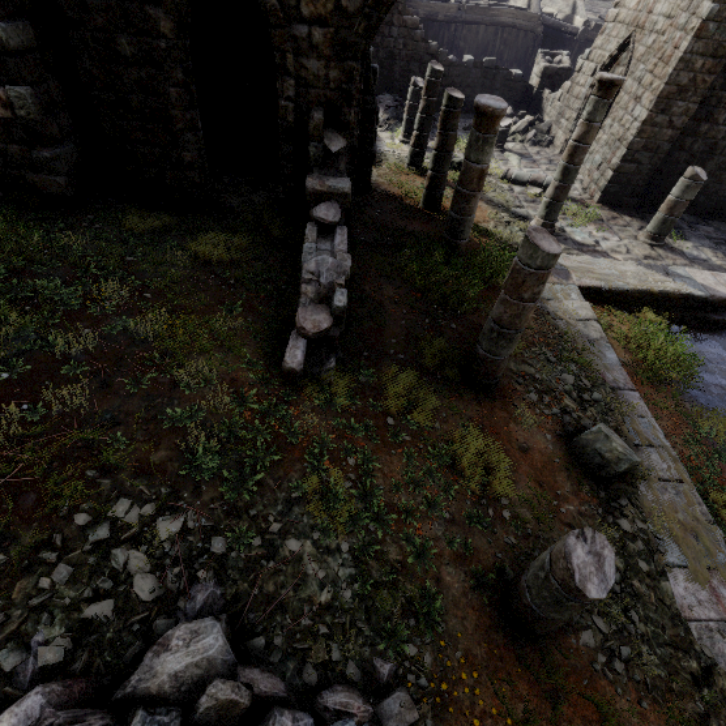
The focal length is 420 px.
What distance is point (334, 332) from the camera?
18.5 ft

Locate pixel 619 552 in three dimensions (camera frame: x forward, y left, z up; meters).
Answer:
(5.53, -3.32, -2.46)

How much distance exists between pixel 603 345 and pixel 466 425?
4588 mm

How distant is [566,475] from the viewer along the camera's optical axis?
6.16m

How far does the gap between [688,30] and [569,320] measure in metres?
9.26

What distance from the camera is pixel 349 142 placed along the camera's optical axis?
743 centimetres

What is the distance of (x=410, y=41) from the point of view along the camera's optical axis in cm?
1922

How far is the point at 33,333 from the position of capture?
4749 mm

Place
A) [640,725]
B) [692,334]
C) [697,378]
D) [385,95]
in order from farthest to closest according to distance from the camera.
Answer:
1. [385,95]
2. [692,334]
3. [697,378]
4. [640,725]

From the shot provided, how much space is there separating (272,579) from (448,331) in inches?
206

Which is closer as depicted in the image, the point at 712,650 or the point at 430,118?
the point at 712,650

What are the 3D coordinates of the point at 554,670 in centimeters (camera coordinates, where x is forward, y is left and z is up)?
(413, -185, -298)

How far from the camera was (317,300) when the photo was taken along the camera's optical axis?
564 centimetres

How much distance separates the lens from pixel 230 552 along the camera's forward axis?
3987mm

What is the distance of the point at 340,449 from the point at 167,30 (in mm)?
6924

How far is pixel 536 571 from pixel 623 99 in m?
16.6

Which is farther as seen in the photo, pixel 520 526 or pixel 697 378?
pixel 697 378

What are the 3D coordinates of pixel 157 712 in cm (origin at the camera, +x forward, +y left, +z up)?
(287, 142, -240)

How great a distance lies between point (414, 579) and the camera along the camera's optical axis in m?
4.44

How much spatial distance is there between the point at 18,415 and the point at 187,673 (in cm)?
294

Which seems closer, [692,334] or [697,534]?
[697,534]

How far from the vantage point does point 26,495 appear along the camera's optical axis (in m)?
3.72

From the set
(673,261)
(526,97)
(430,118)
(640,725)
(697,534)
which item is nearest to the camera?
(640,725)
